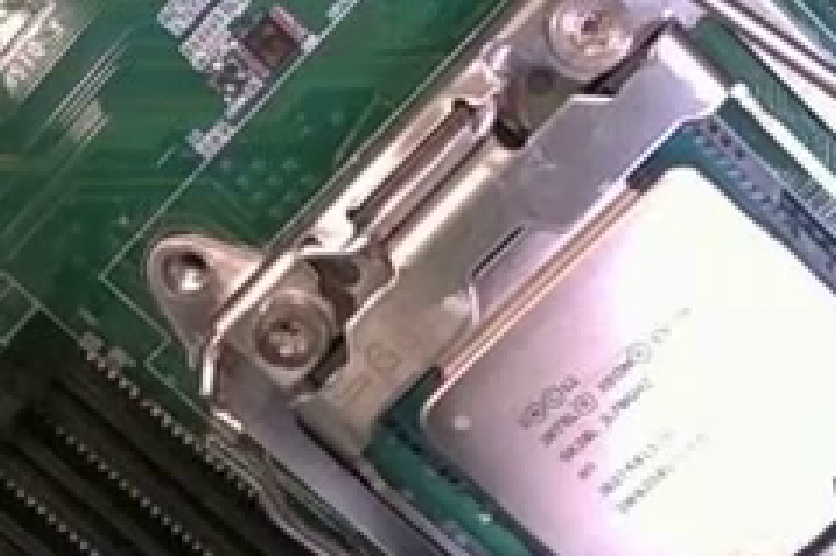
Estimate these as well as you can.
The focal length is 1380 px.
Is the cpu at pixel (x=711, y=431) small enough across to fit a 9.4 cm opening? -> Yes
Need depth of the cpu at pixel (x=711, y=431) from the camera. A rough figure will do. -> It's about 15 cm away.
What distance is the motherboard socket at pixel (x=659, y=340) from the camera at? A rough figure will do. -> Depth: 15 cm.
